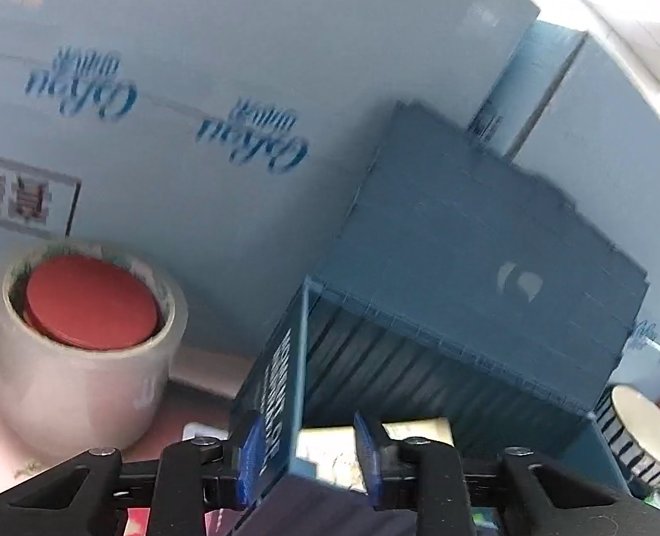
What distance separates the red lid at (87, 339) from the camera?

approx. 15.9 cm

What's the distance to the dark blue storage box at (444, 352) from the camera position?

approx. 21.6 cm

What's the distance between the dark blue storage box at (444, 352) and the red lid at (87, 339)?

approx. 15.7 cm

